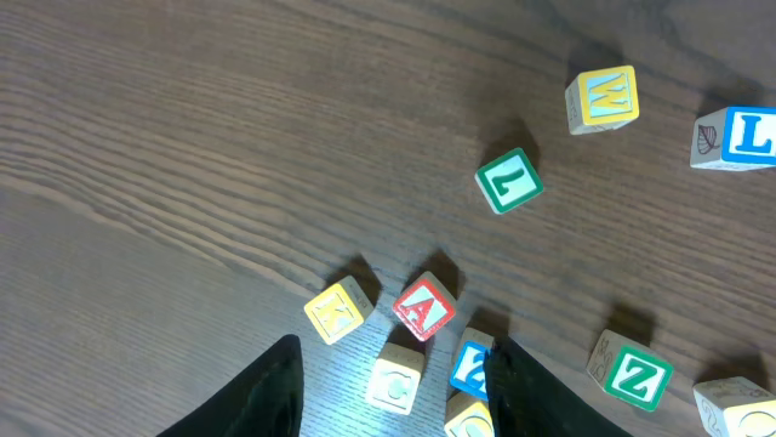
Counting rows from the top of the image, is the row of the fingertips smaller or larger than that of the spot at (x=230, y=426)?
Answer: smaller
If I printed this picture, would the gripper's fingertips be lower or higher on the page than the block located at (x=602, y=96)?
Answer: lower
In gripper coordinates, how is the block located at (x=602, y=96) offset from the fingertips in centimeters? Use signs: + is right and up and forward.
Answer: [12.0, 3.7, 15.9]
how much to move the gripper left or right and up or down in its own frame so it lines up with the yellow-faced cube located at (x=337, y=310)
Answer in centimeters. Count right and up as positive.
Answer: [-3.3, -9.0]
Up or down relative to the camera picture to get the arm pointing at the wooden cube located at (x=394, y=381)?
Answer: down
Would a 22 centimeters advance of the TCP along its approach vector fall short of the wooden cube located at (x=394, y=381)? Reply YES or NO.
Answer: NO
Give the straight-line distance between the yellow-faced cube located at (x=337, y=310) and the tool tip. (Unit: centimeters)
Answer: 16.0
